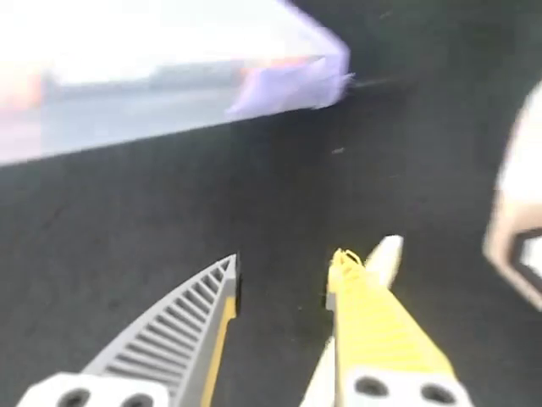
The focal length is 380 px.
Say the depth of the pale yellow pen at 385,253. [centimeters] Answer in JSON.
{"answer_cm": 16.9}
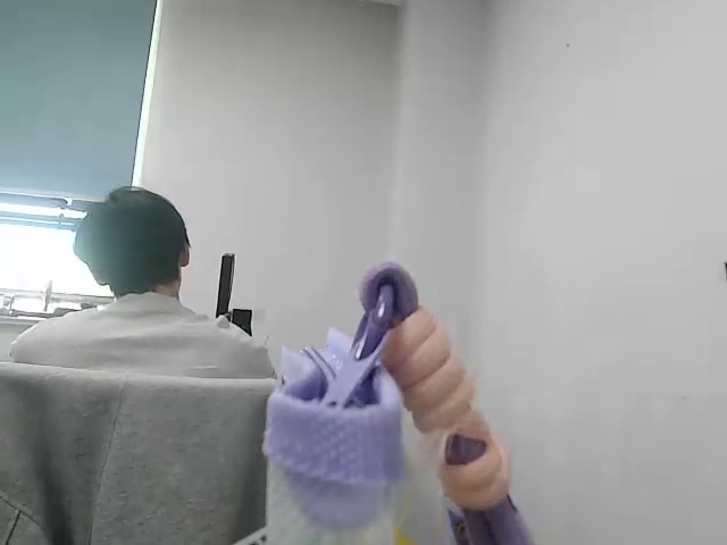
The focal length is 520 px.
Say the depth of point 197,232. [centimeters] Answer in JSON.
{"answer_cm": 215.8}
